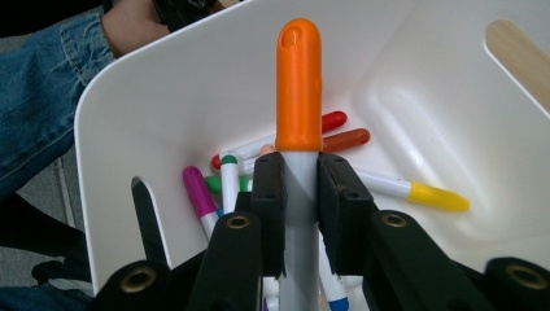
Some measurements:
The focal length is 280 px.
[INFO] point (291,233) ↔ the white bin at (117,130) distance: 0.135 meters
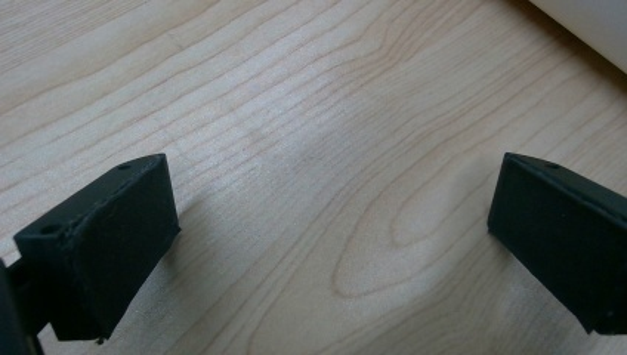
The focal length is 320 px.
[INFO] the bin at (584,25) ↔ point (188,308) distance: 0.157 meters
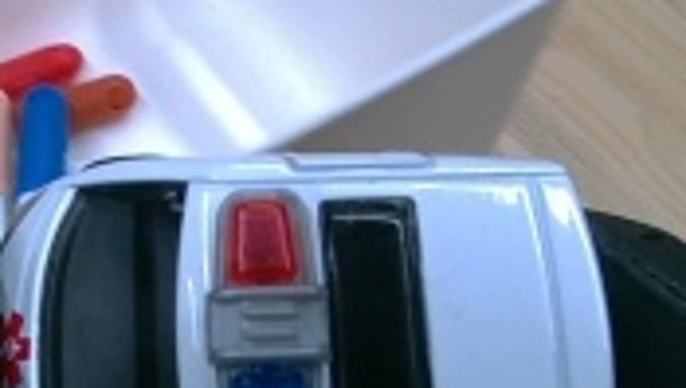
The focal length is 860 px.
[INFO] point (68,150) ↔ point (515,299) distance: 0.237 meters
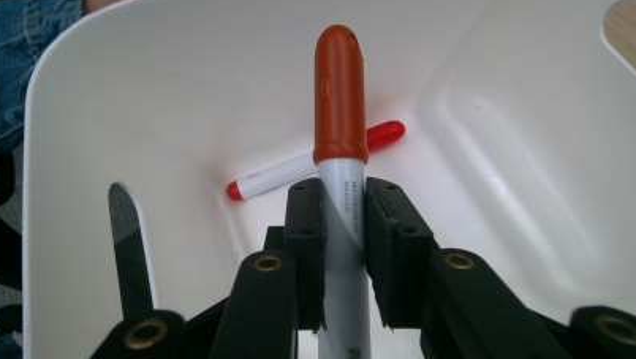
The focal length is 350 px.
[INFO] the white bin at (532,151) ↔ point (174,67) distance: 0.227 meters
